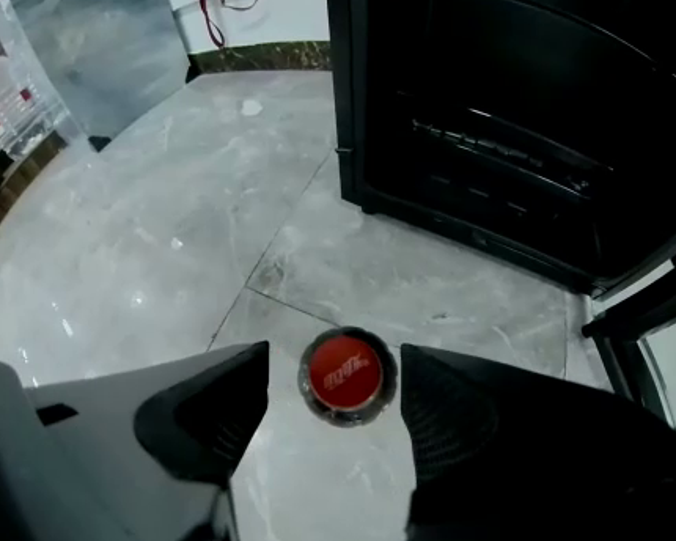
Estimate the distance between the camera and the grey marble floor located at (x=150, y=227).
About 34.1cm from the camera.
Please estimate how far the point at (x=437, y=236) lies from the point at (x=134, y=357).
I get 42.4cm.
